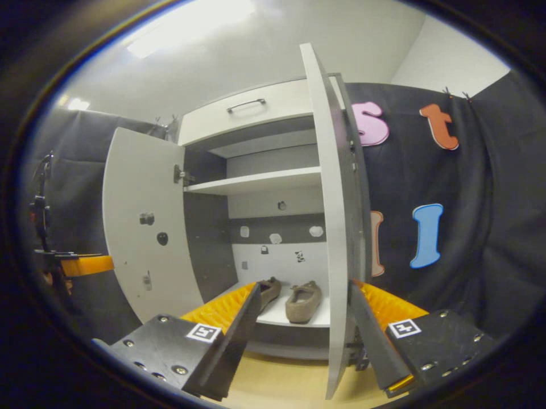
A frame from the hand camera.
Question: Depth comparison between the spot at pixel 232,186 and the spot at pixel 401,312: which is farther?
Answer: The spot at pixel 232,186

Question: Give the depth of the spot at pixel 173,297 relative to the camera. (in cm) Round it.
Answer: About 39 cm

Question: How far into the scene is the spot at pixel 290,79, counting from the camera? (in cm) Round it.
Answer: About 42 cm

